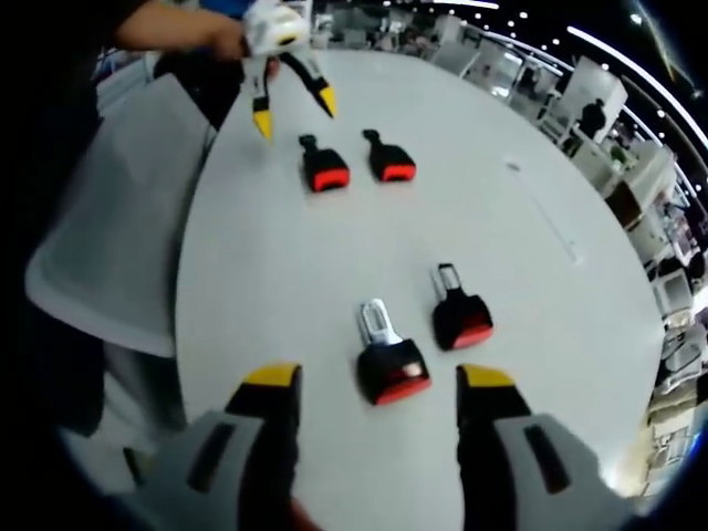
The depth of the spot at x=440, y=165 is 363 millimeters.
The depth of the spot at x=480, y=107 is 672 millimeters.
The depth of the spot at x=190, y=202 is 283 millimeters.
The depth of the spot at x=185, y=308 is 187 millimeters.
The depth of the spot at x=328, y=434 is 156 millimeters.
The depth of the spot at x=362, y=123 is 407 millimeters.
